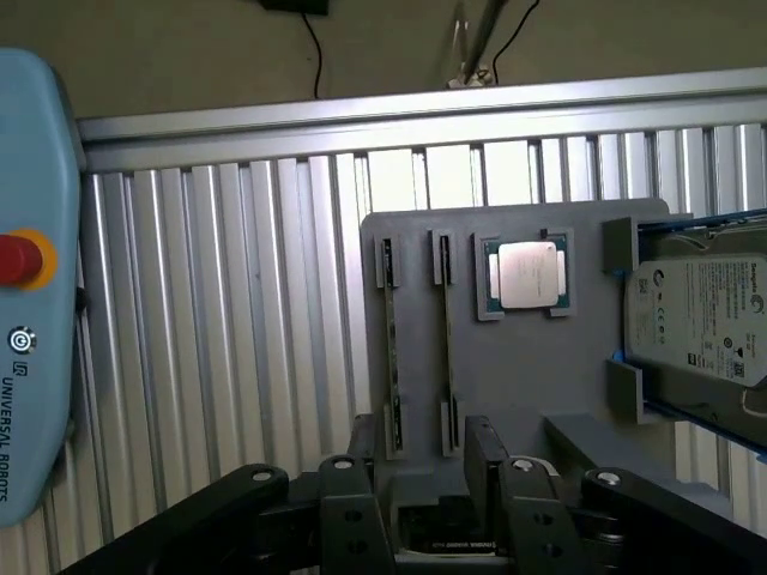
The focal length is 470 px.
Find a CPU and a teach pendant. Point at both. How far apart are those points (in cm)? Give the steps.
CPU: pixel (524, 274), depth ≈ 30.5 cm
Teach pendant: pixel (23, 300), depth ≈ 28.4 cm
Difference across the image ≈ 31.1 cm
Depth difference = 30.5 - 28.4 = 2.1 cm
Straight-line distance = √(difference across the image² + depth difference²) = √(31.1² + 2.1²) = 31.2 cm
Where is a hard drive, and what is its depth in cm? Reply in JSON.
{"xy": [702, 318], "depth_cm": 23.7}
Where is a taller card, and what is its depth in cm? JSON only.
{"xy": [391, 347], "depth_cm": 31.2}
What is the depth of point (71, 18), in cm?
117.9
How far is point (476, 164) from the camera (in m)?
0.327
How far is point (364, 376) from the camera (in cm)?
33.0
